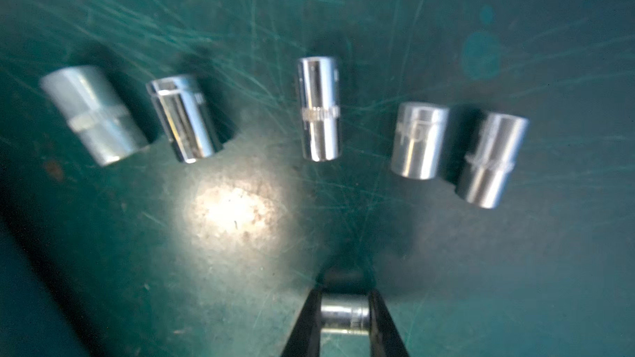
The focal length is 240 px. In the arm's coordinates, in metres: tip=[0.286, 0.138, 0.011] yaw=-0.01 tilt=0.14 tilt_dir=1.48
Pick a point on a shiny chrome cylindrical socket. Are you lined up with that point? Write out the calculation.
Shiny chrome cylindrical socket: pixel (78, 87)
Where the gripper would land: (334, 312)
Error right in the picture ≈ -0.067 m
Error up in the picture ≈ 0.079 m
Picture right, in the arm's axes = (cos(yaw), sin(yaw)) = (cos(-0.01), sin(-0.01)) = (1.000, -0.010)
Picture up, in the arm's axes = (-sin(yaw), cos(yaw)) = (0.010, 1.000)
Move = error right * picture right + error up * picture up = -0.067 * (1.000, -0.010) + 0.079 * (0.010, 1.000) = (-0.066, 0.080) m
Goal = tip + move = (0.286, 0.138) + (-0.066, 0.080) = (0.220, 0.218) m
Length of the move = sqrt((-0.066)^2 + 0.080^2) = 0.104 m
Lined up (within 0.02 m)? 0.104 >= 0.02, so no
